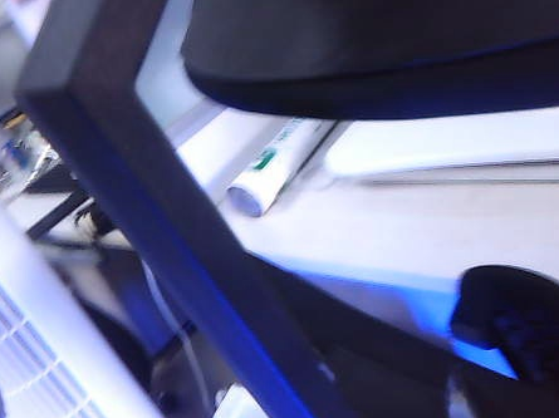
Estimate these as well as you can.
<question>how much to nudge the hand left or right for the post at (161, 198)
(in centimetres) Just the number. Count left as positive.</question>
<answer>1.8</answer>
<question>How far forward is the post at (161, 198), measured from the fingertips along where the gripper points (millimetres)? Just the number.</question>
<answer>41</answer>
